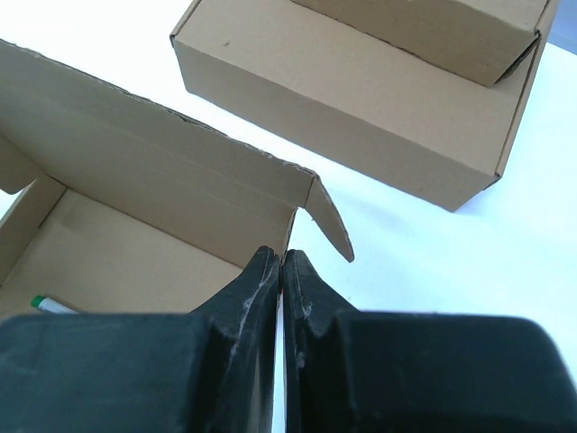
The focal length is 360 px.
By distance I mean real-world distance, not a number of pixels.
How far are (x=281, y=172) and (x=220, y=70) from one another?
0.577 ft

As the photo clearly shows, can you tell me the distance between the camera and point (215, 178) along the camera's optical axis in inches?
6.02

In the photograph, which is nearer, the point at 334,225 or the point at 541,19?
the point at 334,225

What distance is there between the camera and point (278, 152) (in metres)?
0.306

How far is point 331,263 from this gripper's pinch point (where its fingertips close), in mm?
139

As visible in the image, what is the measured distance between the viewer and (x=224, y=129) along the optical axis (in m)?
0.310

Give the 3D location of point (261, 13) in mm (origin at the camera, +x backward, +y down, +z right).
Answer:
(-271, -155, -19)

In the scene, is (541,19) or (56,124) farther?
(541,19)

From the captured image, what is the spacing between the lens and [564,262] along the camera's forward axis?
286mm

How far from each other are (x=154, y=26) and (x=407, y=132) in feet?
0.858

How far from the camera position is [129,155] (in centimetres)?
16.9

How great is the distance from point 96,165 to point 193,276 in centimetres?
10.9

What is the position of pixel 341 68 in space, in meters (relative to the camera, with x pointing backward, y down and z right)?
(-0.259, -0.107, 0.041)

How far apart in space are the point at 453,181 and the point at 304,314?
22.4 centimetres

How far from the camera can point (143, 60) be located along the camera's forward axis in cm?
32.7

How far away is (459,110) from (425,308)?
15.0 cm

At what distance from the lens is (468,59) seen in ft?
0.803

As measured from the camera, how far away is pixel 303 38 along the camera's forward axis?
26.5 cm

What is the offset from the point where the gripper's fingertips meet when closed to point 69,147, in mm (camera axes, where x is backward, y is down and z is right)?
(-43, -55, -116)

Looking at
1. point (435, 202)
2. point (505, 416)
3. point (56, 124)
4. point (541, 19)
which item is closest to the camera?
point (505, 416)

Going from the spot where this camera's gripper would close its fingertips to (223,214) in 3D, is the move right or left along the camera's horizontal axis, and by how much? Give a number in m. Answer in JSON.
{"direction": "left", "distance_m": 0.031}

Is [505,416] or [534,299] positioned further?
[534,299]

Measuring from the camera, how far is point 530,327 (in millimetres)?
34

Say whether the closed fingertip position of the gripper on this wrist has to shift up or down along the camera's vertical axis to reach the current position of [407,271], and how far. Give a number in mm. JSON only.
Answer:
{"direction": "down", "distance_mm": 27}

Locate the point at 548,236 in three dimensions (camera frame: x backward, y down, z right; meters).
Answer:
(-0.292, 0.019, 0.219)

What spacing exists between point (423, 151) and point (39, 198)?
284mm

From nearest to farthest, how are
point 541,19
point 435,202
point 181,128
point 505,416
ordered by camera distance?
point 505,416, point 181,128, point 541,19, point 435,202
